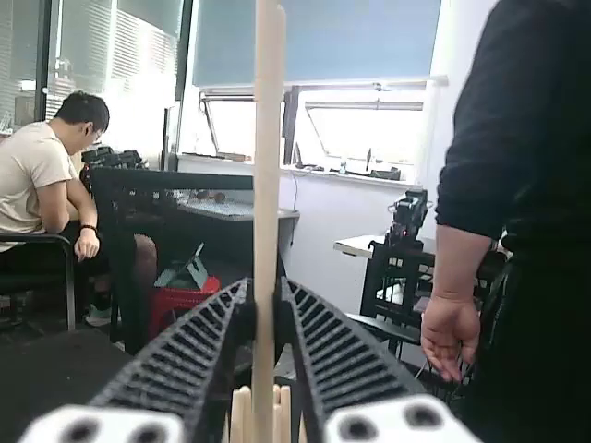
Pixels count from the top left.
### Which is the closer of the two, the spot at (342, 39) or the spot at (218, 66)? Reply in plain English.
Out of the spot at (342, 39) and the spot at (218, 66), closest to the camera is the spot at (342, 39).

### The spot at (33, 138) vs the spot at (529, 69), which is nearer the lens? Reply in plain English.
The nearer to the camera, of the spot at (33, 138) and the spot at (529, 69), is the spot at (529, 69).

### what is distance between the spot at (442, 74) and the spot at (342, 39)
Answer in centimetres. Reply in plain English.
The spot at (442, 74) and the spot at (342, 39) are 56 centimeters apart.

### From the camera, how far is the spot at (93, 86) in centimetres? Reply in plain English.
The distance between the camera and the spot at (93, 86) comes out to 252 centimeters.

### Distance of the spot at (442, 74) from the lens in centimetres? Reply in plain English.
The depth of the spot at (442, 74) is 194 centimeters.

### What's the distance from my viewpoint to the spot at (94, 24) in centimetres? Reply in plain English.
By my estimate, the spot at (94, 24) is 248 centimeters from the camera.

### distance from the spot at (529, 69) to the spot at (93, 86) in centimetres? Reply in plain English.
The distance of the spot at (529, 69) from the spot at (93, 86) is about 258 centimeters.

